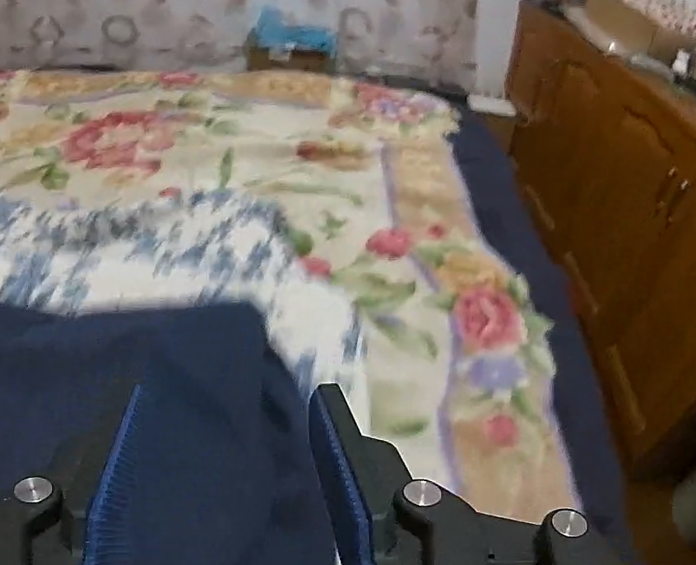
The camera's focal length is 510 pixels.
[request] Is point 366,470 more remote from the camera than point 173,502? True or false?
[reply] False
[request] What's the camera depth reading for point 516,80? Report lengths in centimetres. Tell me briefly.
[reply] The depth is 189 cm.
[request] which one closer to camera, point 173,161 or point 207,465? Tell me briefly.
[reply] Point 207,465 is closer.
